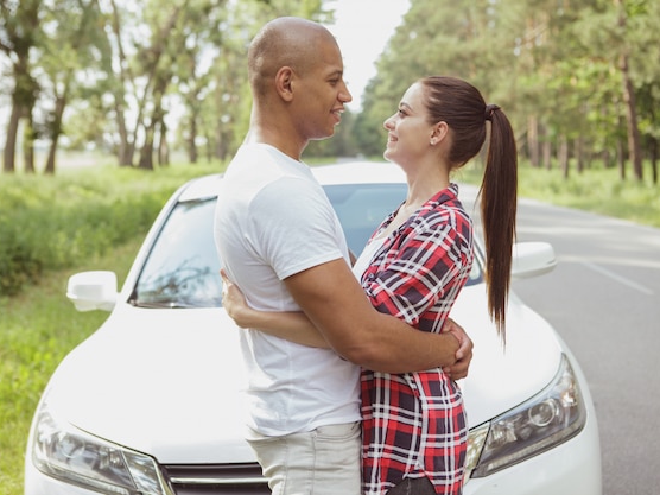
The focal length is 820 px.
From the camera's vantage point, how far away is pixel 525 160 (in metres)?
72.5

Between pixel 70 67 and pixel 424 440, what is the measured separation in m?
32.4

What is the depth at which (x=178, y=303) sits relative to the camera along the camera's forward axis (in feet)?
11.9

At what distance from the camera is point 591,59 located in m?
35.4

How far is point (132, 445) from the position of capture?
2.50m

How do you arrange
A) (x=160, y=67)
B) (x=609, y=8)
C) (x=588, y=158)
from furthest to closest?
1. (x=588, y=158)
2. (x=160, y=67)
3. (x=609, y=8)

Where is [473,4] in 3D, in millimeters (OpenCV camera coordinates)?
(9767, -16614, 55819)

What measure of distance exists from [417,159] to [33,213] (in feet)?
47.1

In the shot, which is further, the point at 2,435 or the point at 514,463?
the point at 2,435

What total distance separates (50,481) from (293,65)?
1657mm

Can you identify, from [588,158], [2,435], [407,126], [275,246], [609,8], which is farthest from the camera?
[588,158]

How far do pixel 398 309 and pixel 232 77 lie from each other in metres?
76.7

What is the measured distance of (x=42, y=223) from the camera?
536 inches

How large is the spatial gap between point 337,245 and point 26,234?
34.8ft

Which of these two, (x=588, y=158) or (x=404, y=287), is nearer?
(x=404, y=287)

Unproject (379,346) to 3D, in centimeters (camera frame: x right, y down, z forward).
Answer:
(10, 20, 164)

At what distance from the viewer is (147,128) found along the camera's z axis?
148 ft

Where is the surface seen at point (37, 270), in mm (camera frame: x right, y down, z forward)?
(-3860, 298, 10820)

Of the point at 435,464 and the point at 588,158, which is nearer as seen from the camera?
the point at 435,464

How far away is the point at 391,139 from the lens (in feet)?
6.70

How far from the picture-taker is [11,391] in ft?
17.6

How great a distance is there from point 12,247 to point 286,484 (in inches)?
384

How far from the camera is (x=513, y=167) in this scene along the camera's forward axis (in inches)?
78.0
